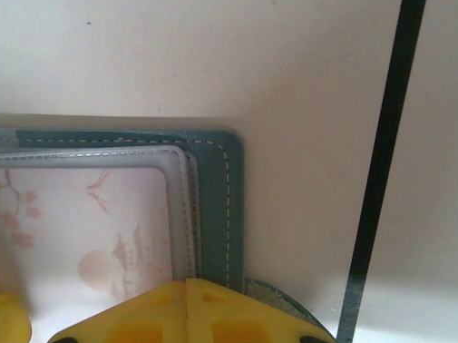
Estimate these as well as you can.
- Q: Based on the wrist camera image, which vertical direction must the end effector shift to point directly at the card holder near <217, 205>?
- Up
- I'd like the distance from the camera to the card holder near <217, 205>. (in centimetres) Roughly is fine. Don't use digits.
- Nine centimetres
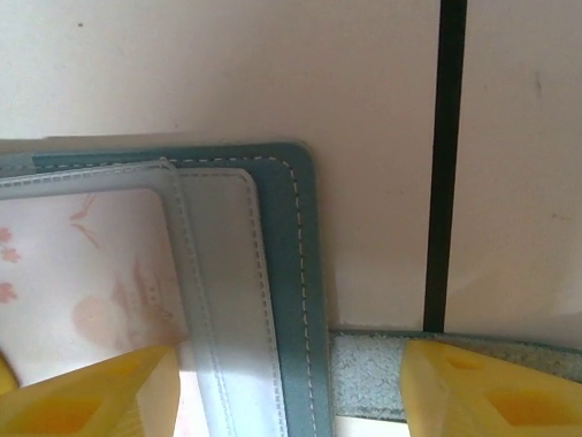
- Q: Based on the wrist camera image, which vertical direction must the end effector shift to point directly at the teal card holder near <297, 263>?
- Up
- I'd like the distance from the camera to the teal card holder near <297, 263>. (in centimetres) Roughly is fine. Don't use digits.
- Nine centimetres
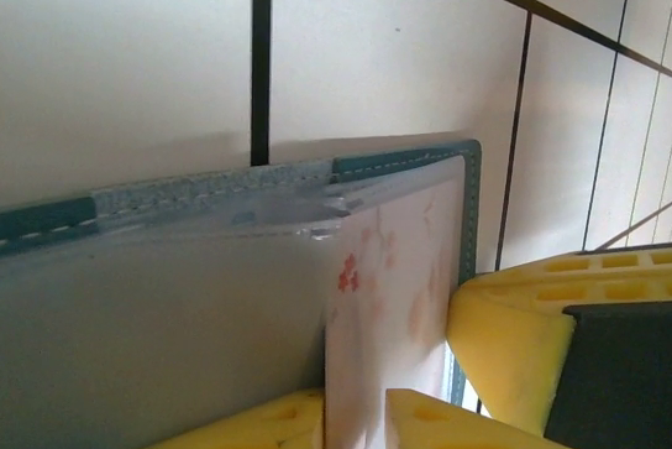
- Q: Based on the wrist camera image, which vertical direction must the end effector shift to point directly at the card near <382, 291>?
- Up
- I'd like the distance from the camera to the card near <382, 291>. (in centimetres) Roughly is fine. Don't use digits.
- Ten centimetres
